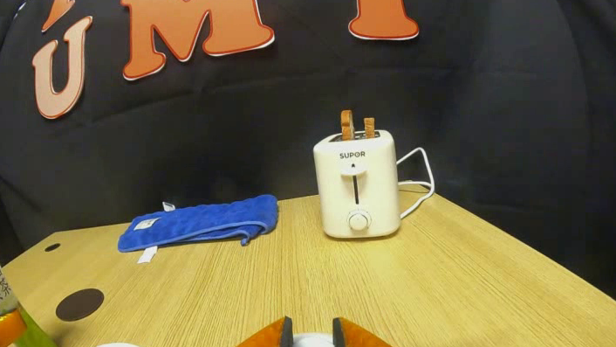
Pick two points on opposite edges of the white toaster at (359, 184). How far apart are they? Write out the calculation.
True span: about 12.0 cm
Edge pixels: (317, 188), (397, 181)
Span in pixels = sqrt((397 - 317)^2 + (188 - 181)^2) = 80 px
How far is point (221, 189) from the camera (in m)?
0.650
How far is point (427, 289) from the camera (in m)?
0.267
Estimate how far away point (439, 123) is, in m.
0.599
